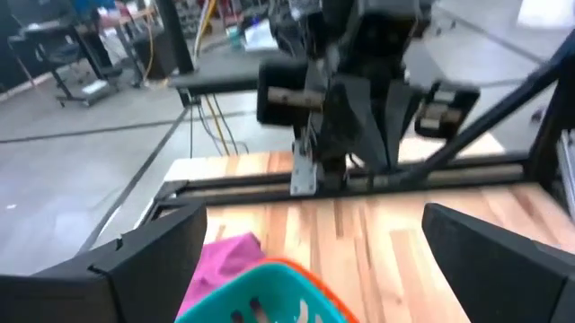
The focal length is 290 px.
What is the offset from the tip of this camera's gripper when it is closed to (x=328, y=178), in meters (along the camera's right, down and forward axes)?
(0.064, 0.009, 0.452)

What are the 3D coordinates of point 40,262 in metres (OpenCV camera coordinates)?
(-1.427, 0.562, 1.648)

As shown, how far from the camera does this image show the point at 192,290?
15.40 inches

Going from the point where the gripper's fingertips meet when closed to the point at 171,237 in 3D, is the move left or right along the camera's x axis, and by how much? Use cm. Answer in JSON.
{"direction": "left", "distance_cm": 4.3}

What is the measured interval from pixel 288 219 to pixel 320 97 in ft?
1.11

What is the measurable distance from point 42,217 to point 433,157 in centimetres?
248.3

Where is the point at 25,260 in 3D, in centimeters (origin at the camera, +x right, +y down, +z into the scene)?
(-153.7, 56.0, 167.4)

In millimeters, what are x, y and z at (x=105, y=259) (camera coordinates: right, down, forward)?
(-41, 21, 64)

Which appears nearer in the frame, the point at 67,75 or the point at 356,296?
the point at 356,296

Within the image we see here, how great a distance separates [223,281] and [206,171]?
1.228 ft

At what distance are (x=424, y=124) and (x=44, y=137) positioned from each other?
3.92m

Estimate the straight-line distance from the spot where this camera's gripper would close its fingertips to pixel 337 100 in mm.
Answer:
149

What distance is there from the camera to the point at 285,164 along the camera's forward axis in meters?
0.69

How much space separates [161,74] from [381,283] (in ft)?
12.08

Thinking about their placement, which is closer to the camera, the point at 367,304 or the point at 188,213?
the point at 188,213

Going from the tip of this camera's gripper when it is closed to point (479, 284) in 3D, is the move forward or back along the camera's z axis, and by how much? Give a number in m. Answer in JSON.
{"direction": "back", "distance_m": 0.029}

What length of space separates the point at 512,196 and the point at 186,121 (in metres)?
2.87

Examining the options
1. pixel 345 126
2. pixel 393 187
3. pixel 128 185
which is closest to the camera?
pixel 345 126

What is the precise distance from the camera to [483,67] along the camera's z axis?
9.090 feet

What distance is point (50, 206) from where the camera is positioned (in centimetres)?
206.9

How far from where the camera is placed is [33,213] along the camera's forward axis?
2037mm

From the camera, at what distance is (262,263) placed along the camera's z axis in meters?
0.36

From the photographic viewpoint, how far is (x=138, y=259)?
67 millimetres

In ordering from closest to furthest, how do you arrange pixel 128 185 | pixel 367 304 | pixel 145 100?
1. pixel 367 304
2. pixel 128 185
3. pixel 145 100

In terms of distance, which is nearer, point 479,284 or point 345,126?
point 479,284

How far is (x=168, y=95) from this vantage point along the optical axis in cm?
351.5

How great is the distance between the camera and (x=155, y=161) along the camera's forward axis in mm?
2384
